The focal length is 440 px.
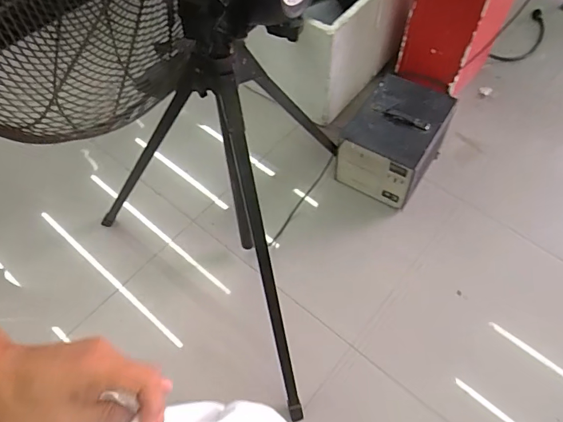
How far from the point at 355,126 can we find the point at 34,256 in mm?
1031

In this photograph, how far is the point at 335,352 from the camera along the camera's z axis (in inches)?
47.48

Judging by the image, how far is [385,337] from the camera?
4.162ft

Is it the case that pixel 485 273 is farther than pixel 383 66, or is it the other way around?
pixel 383 66

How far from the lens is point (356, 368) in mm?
1194

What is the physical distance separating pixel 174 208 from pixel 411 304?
768mm

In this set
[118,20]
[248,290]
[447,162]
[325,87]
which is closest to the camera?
[118,20]

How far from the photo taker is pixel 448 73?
156.2 centimetres

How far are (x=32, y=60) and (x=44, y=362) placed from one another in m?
0.48

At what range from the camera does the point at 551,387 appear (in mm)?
1153

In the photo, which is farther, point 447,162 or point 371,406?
point 447,162

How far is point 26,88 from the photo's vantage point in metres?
0.64

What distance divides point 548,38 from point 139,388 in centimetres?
250.9

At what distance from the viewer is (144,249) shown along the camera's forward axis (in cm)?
135.6

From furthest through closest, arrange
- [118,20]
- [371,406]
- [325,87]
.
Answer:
[325,87]
[371,406]
[118,20]

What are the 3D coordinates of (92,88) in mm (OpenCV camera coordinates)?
(-327, -212, 770)

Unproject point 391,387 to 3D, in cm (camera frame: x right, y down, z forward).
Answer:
(29.2, 47.1, 118.4)

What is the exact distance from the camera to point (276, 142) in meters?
1.54

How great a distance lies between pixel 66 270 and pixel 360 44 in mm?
1173

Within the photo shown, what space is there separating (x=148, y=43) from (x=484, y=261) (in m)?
1.05

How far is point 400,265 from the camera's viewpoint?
1.34 metres

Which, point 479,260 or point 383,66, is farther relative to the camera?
point 383,66

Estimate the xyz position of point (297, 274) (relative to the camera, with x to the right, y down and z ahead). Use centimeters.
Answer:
(4.9, 19.9, 138.9)
